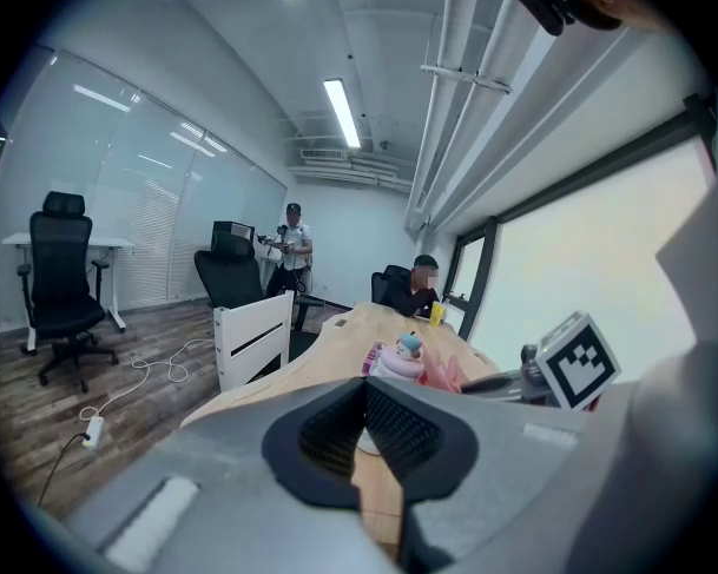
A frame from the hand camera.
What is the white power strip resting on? The white power strip is resting on the wood-look floor.
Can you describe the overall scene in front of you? You are in an office-like room with white walls, glass panels along the left and a bright window on the right. A long wooden table stretches away from your gripper with a few colourful items on it. One person sits at the far end of the table and another stands further back.
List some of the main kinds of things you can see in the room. Office chairs, tables, people, a ceiling light, a power strip
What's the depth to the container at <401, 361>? It's roughly 0.7ft from the lens.
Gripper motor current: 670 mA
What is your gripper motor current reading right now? 670 mA
